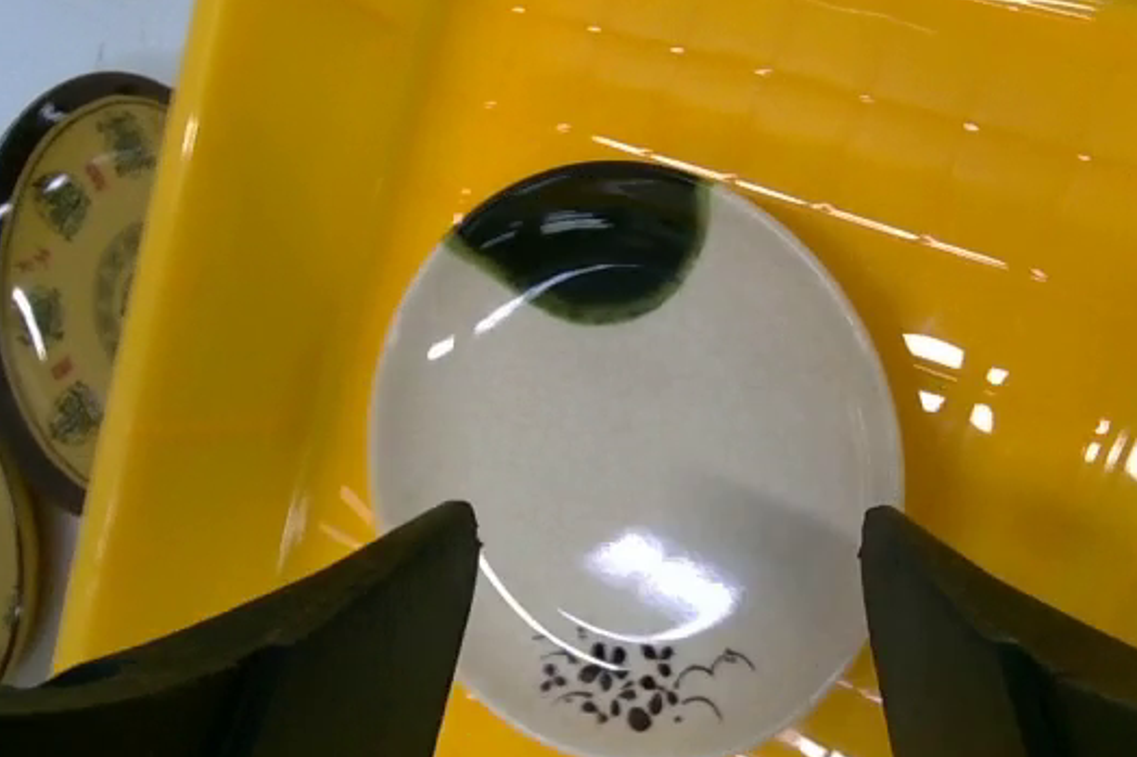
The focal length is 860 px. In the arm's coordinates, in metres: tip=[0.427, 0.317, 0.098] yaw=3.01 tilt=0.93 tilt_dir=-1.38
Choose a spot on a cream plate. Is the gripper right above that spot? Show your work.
Cream plate: at (639, 445)
Going straight down, the gripper lands at: (776, 493)
Error right in the image ≈ -0.038 m
Error up in the image ≈ 0.010 m
Image right, in the arm's axes = (cos(yaw), sin(yaw)) = (cos(3.01), sin(3.01)) = (-0.991, 0.131)
Image up, in the arm's axes = (-sin(yaw), cos(yaw)) = (-0.131, -0.991)
Move = error right × image right + error up × image up = -0.038 × (-0.991, 0.131) + 0.010 × (-0.131, -0.991) = (0.036, -0.015) m
Target = tip + move = (0.427, 0.317) + (0.036, -0.015) = (0.463, 0.302) m
Length of the move = √(0.036² + (-0.015)²) = 0.039 m
Lined up (within 0.02 m)? 0.039 ≥ 0.02, so no
